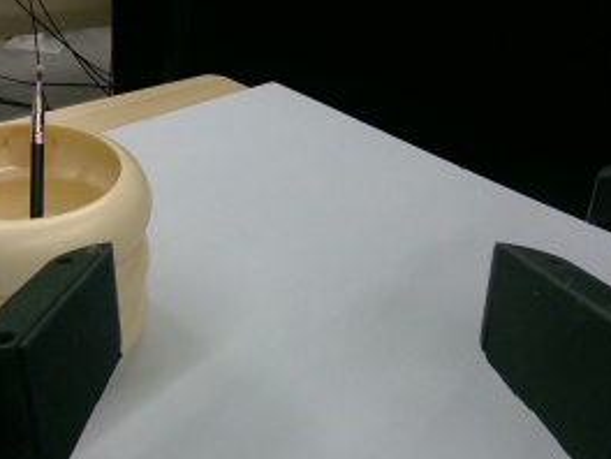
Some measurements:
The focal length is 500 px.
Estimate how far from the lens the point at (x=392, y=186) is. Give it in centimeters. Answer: Around 46.1 cm.
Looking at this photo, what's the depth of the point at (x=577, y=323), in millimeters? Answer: Around 78 mm.
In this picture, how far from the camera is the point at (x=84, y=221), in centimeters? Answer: Around 18.5 cm.
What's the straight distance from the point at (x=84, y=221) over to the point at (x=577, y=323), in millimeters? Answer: Around 165 mm.
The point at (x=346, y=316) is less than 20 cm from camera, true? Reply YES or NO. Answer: NO.
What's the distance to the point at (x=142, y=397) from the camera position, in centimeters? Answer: Around 23.8 cm.
